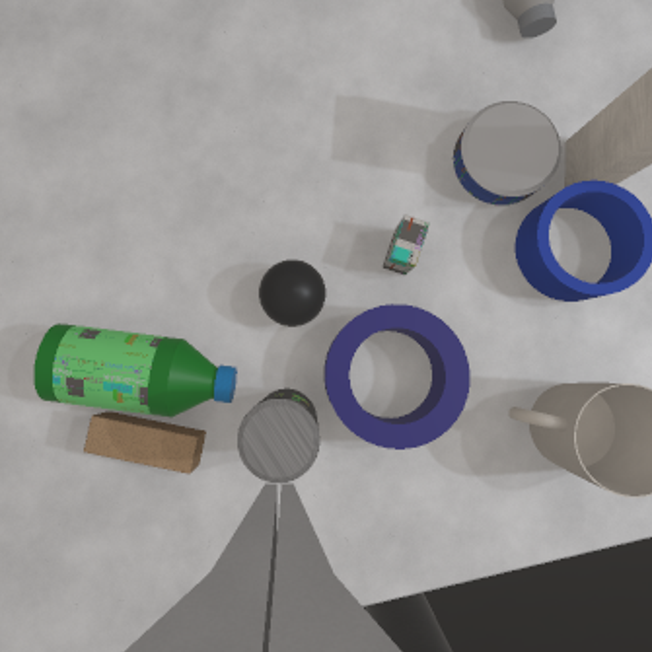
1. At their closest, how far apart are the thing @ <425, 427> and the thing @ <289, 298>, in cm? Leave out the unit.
2
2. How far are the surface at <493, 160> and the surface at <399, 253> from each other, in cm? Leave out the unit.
12
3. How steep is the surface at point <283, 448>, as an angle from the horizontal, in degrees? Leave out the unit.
0
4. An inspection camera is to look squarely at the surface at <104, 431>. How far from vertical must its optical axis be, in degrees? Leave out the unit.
1
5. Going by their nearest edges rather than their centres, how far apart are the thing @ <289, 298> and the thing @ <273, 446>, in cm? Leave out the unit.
5
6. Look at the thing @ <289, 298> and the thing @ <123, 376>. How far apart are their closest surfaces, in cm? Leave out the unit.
5
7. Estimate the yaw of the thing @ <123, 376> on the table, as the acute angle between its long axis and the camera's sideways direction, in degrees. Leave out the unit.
7
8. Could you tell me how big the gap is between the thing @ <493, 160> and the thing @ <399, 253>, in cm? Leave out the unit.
6
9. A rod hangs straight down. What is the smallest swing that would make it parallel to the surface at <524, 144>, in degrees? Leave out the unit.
90
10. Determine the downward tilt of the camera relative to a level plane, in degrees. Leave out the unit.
86
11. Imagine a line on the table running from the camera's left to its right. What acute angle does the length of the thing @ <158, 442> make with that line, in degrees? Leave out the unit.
11
